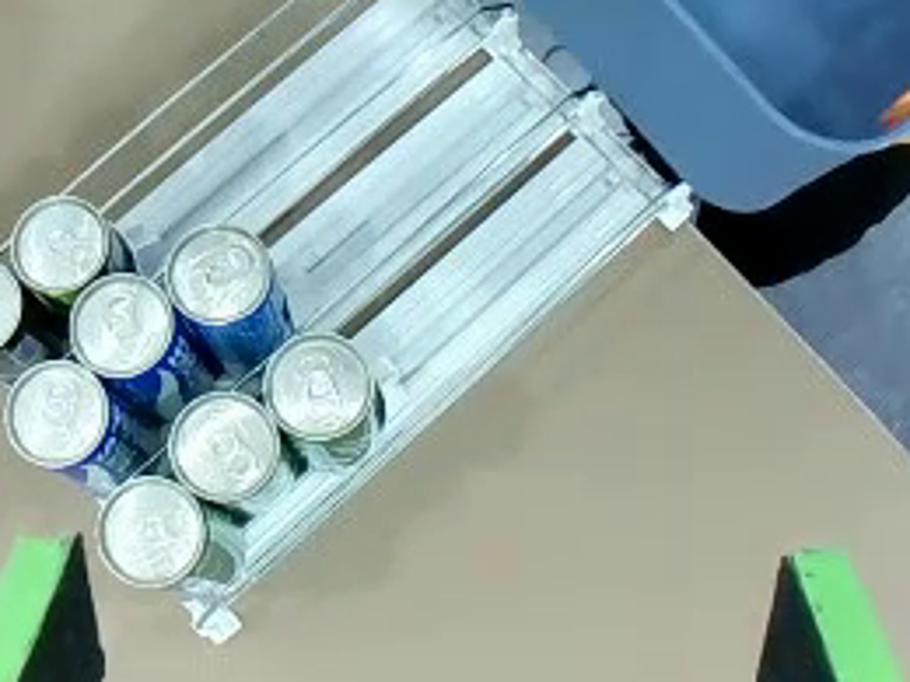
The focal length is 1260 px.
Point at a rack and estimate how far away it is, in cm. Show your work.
Position in the image: (432, 190)
Edge pixels: (163, 106), (442, 410)
Apparent span = √((442 - 163)² + (410 - 106)²) = 413 px
Actual span ≈ 25.9 cm
Distance from the camera = focal length · actual span / apparent span = 1260 · 25.9 / 413 = 79.0 cm
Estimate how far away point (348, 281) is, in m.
0.740
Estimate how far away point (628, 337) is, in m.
0.734
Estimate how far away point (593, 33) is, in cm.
50.1
